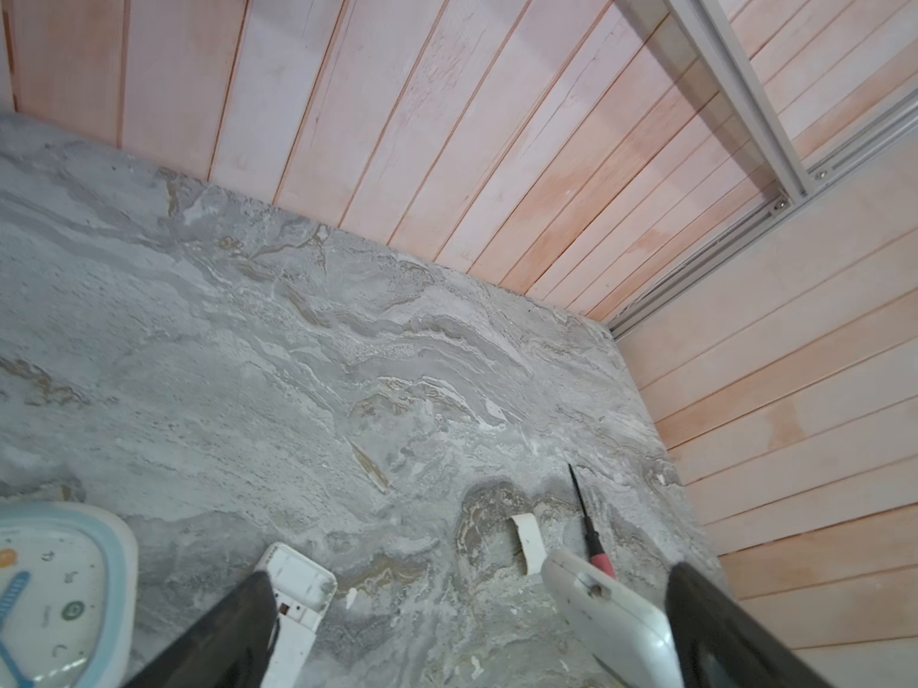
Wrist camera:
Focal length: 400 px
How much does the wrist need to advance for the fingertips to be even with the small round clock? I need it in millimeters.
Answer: 64 mm
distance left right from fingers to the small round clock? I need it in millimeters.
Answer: 204 mm left
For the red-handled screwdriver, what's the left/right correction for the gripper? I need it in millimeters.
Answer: 149 mm right
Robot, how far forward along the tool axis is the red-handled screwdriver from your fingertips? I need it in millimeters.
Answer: 261 mm
